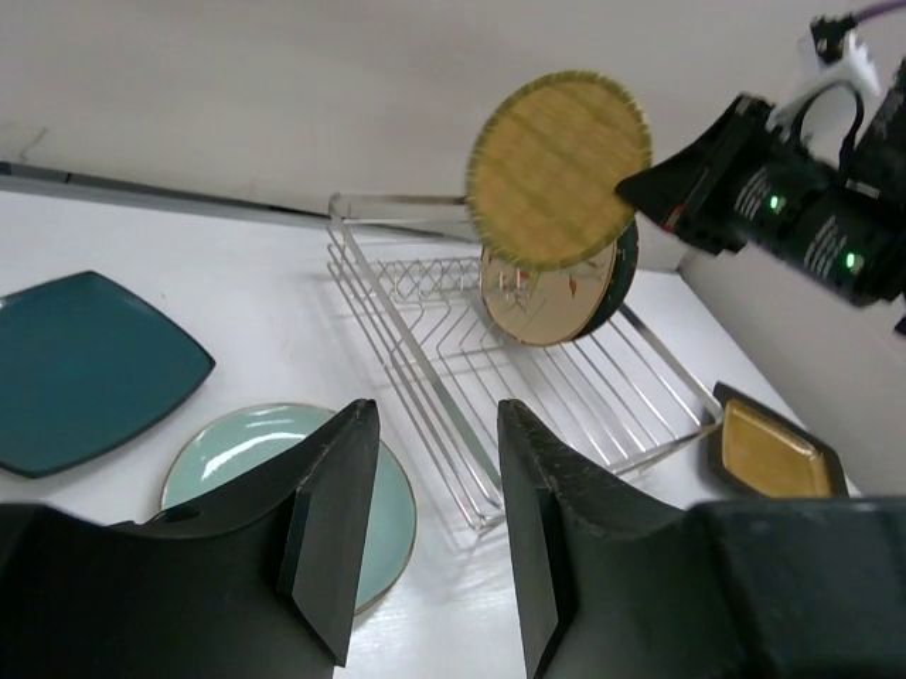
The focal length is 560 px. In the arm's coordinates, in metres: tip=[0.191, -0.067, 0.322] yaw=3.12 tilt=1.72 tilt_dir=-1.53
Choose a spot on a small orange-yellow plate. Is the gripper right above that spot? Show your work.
Small orange-yellow plate: at (557, 167)
Going straight down, the gripper lands: below the picture
Gap right in the picture ≈ 0.117 m
Gap up in the picture ≈ 0.362 m
Picture right, in the arm's axes = (cos(yaw), sin(yaw)) = (cos(3.12), sin(3.12)) = (-1.000, 0.022)
Picture up, in the arm's axes = (-sin(yaw), cos(yaw)) = (-0.022, -1.000)
Move = gap right * picture right + gap up * picture up = 0.117 * (-1.000, 0.022) + 0.362 * (-0.022, -1.000) = (-0.125, -0.359) m
Goal = tip + move = (0.191, -0.067) + (-0.125, -0.359) = (0.066, -0.426) m
Distance to move = sqrt((-0.125)^2 + (-0.359)^2) = 0.380 m
Lined up (within 0.02 m)? 0.380 >= 0.02, so no
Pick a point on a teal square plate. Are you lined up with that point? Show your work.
Teal square plate: at (78, 371)
Going straight down, the gripper lands: below the picture
Gap right in the picture ≈ -0.221 m
Gap up in the picture ≈ 0.224 m
Picture right, in the arm's axes = (cos(yaw), sin(yaw)) = (cos(3.12), sin(3.12)) = (-1.000, 0.022)
Picture up, in the arm's axes = (-sin(yaw), cos(yaw)) = (-0.022, -1.000)
Move = gap right * picture right + gap up * picture up = -0.221 * (-1.000, 0.022) + 0.224 * (-0.022, -1.000) = (0.216, -0.229) m
Goal = tip + move = (0.191, -0.067) + (0.216, -0.229) = (0.407, -0.296) m
Distance to move = sqrt(0.216^2 + (-0.229)^2) = 0.315 m
Lined up (within 0.02 m)? 0.315 >= 0.02, so no
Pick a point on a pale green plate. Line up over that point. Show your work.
Pale green plate: at (255, 439)
Going straight down, the gripper lands: below the picture
Gap right in the picture ≈ -0.070 m
Gap up in the picture ≈ 0.206 m
Picture right, in the arm's axes = (cos(yaw), sin(yaw)) = (cos(3.12), sin(3.12)) = (-1.000, 0.022)
Picture up, in the arm's axes = (-sin(yaw), cos(yaw)) = (-0.022, -1.000)
Move = gap right * picture right + gap up * picture up = -0.070 * (-1.000, 0.022) + 0.206 * (-0.022, -1.000) = (0.065, -0.208) m
Goal = tip + move = (0.191, -0.067) + (0.065, -0.208) = (0.256, -0.275) m
Distance to move = sqrt(0.065^2 + (-0.208)^2) = 0.218 m
Lined up before the move (within 0.02 m)? 0.218 >= 0.02, so no
